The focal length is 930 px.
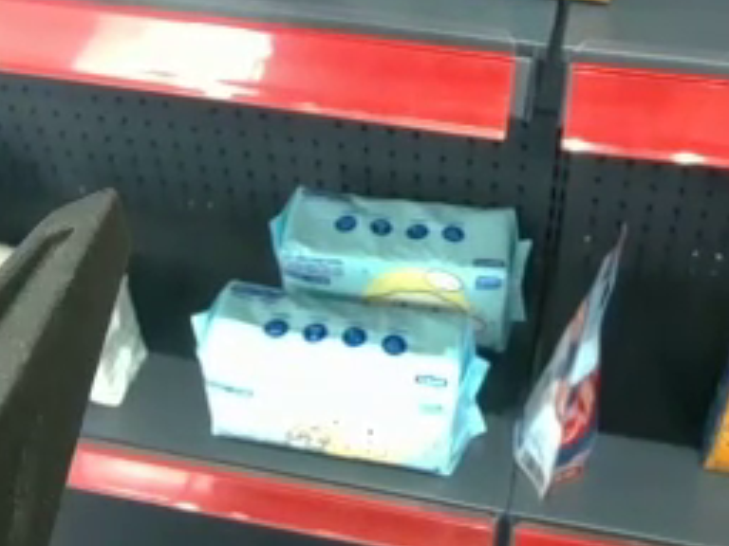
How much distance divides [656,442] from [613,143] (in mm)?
407

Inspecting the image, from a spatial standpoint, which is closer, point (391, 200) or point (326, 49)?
point (326, 49)

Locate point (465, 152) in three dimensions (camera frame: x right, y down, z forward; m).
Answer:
(0.085, -0.102, 0.781)

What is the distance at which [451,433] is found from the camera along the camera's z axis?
702 mm

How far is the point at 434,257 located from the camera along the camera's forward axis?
0.76 m

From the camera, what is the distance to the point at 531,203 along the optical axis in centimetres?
79.5

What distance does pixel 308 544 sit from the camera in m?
1.11

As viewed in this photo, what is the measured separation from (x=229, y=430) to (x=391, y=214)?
0.22m

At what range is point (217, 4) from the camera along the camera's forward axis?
450mm

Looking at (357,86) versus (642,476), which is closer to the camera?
(357,86)

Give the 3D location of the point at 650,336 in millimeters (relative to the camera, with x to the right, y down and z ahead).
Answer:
(256, 57, 828)

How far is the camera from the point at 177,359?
2.781 feet

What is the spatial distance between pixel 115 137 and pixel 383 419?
37.1 cm

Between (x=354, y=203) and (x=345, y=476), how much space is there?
0.23 metres

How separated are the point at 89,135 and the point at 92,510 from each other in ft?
1.67

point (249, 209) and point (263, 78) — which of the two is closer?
point (263, 78)

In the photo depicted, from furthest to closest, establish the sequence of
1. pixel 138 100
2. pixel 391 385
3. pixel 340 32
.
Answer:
pixel 138 100 → pixel 391 385 → pixel 340 32

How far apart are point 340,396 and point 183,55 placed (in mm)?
321

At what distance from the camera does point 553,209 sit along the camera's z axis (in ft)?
2.59

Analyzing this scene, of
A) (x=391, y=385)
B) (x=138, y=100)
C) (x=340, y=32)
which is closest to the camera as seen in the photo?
(x=340, y=32)

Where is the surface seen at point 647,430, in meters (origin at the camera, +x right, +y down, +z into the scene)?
(0.235, 0.131, 0.766)

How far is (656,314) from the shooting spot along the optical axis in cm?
83.4

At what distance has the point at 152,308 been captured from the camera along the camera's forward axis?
0.89 meters
